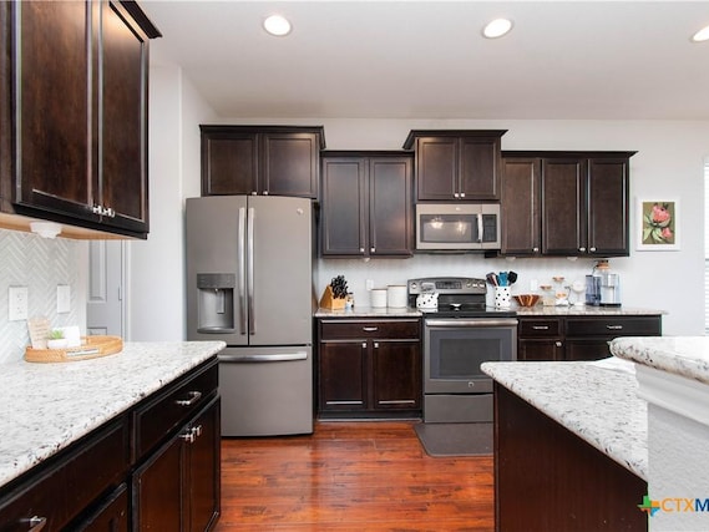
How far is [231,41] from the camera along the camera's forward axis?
7.97 feet

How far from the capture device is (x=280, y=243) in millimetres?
2791

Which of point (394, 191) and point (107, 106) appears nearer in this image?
point (107, 106)

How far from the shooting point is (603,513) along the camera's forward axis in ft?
2.67

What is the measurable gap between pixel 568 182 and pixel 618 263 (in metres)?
1.10

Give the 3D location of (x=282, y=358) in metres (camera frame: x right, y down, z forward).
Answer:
(-0.54, 0.69, 2.79)

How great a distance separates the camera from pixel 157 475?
1.18 meters

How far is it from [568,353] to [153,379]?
3.24 m

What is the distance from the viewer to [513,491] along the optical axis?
1214mm

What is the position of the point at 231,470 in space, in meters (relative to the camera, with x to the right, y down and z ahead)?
(-0.78, 1.30, 2.35)

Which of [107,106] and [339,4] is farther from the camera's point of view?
[339,4]

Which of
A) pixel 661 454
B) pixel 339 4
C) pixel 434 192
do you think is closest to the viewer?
pixel 661 454

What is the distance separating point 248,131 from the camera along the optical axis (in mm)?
3151

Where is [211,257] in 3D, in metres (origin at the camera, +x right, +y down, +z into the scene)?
(-1.06, -0.06, 2.74)

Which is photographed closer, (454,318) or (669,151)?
(454,318)

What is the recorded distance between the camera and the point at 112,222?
1.38 meters

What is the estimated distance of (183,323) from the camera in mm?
2732

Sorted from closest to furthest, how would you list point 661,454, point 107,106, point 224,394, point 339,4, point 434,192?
point 661,454 → point 107,106 → point 339,4 → point 224,394 → point 434,192

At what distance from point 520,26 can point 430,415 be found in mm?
2835

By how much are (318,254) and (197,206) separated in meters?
1.18

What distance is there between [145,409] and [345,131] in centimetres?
323

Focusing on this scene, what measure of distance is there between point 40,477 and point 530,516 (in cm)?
123

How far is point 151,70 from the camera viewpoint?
2.67 m
